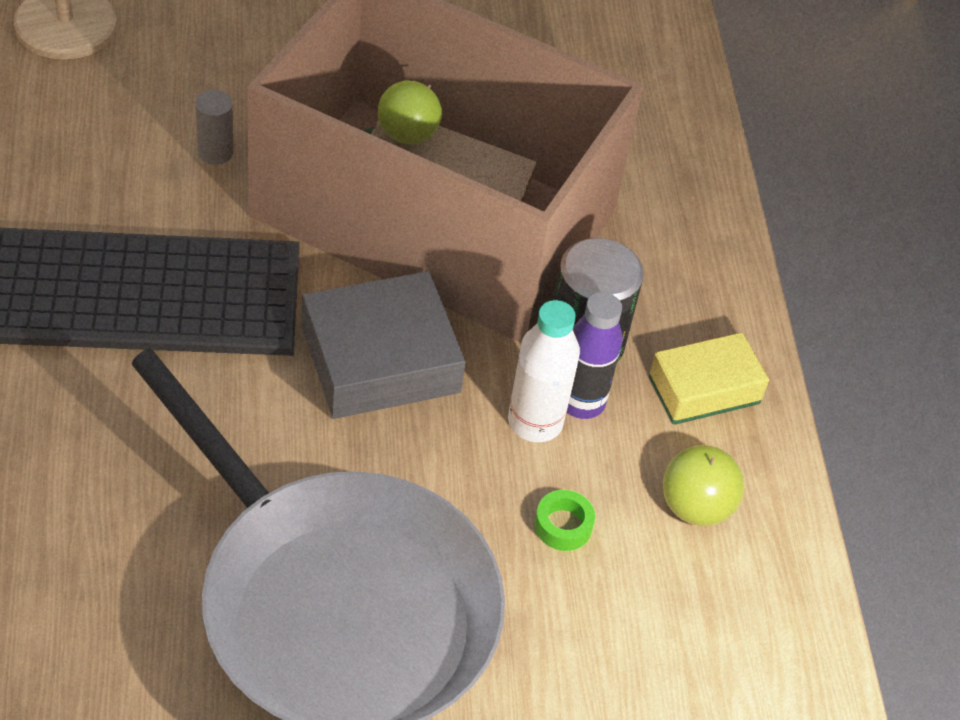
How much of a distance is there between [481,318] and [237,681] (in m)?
0.447

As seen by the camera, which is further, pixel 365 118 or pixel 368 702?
pixel 365 118

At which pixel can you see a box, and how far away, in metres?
(382, 344), 1.540 metres

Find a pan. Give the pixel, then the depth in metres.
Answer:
(341, 587), 1.433 metres

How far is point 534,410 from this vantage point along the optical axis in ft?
4.962

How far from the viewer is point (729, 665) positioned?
4.684ft

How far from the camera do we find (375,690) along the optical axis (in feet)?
4.524

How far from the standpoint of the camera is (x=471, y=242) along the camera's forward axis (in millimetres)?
1549

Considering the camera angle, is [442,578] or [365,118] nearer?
[442,578]

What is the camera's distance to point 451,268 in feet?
5.211

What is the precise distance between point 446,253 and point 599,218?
18.1 centimetres

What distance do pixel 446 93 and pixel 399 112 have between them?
0.333 ft

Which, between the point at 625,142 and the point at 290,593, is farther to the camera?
the point at 625,142

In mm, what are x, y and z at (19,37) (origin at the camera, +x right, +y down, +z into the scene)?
(-473, -331, 1789)

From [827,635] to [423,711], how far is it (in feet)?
1.155

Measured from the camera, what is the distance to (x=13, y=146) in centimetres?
170.7

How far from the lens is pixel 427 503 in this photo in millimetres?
1453

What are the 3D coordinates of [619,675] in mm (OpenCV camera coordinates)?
(113, 256, 1412)

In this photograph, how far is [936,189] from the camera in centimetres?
286.3
